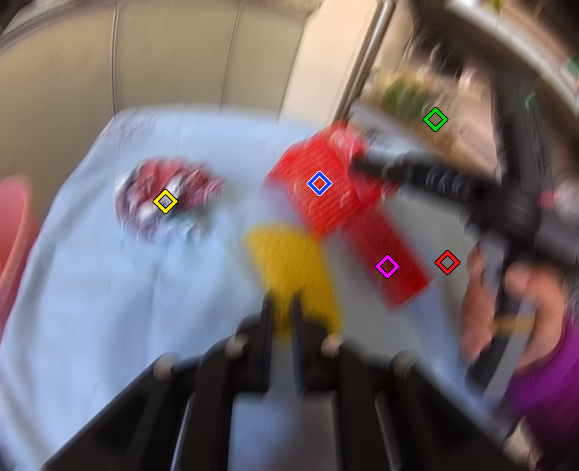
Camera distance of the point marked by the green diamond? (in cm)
43.7
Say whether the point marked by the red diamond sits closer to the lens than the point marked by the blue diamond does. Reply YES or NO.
NO.
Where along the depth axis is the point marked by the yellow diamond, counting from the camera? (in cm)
12.9
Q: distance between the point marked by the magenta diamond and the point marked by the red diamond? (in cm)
12.8
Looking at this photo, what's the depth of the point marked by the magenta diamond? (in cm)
16.5
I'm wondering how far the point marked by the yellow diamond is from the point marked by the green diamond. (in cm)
59.6
